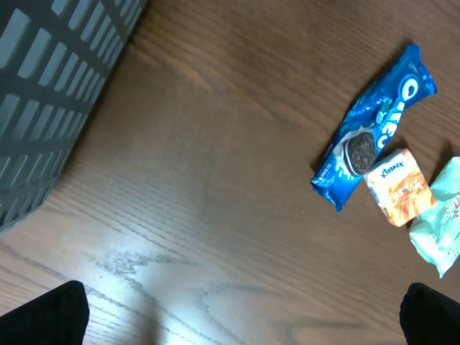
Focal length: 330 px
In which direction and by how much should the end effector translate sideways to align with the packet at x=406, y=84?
right 0.171 m
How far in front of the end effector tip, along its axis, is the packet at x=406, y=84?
0.282 m
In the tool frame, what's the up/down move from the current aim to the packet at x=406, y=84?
up 0.014 m
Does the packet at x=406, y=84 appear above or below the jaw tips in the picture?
above
